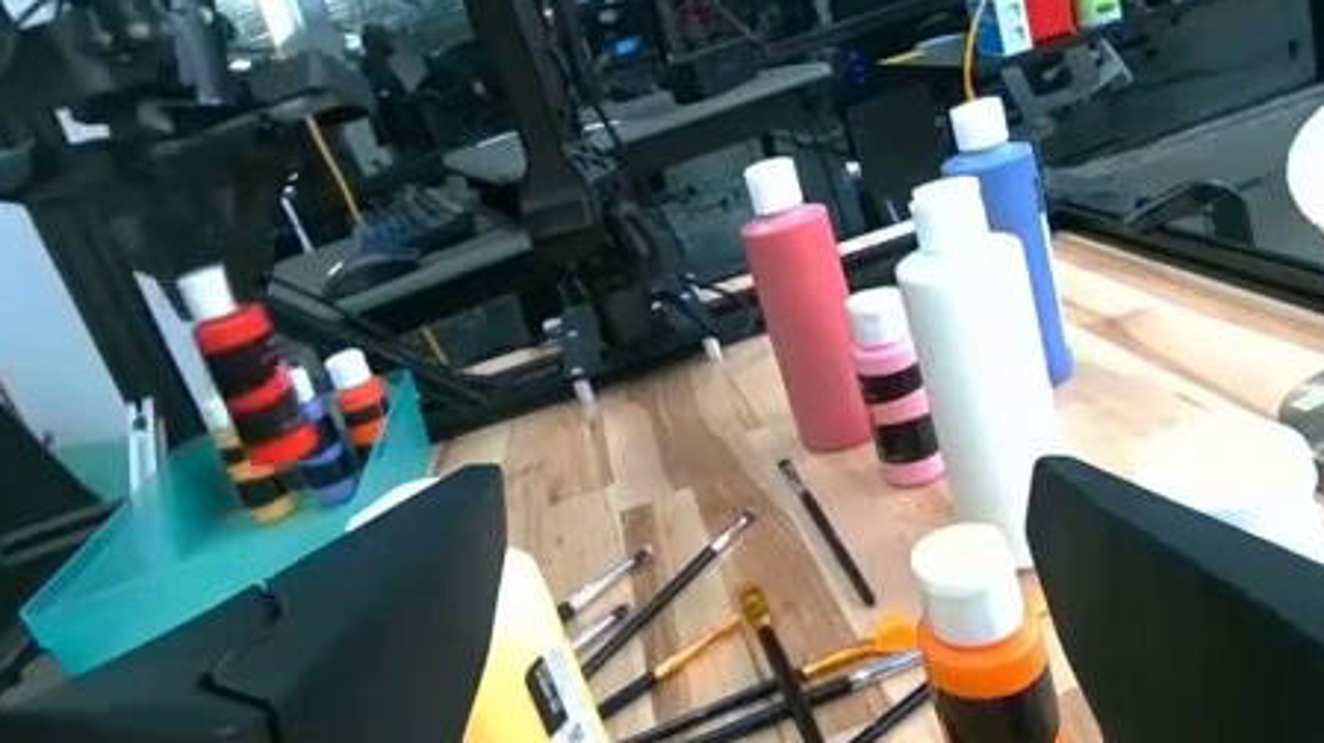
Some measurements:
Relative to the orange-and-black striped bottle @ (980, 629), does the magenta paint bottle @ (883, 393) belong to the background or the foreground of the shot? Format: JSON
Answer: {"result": "the background"}
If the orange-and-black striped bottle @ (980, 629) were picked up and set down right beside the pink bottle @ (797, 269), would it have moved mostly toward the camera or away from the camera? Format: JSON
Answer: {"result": "away from the camera"}
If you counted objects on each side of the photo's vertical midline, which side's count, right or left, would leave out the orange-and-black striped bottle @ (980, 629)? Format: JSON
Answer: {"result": "left"}
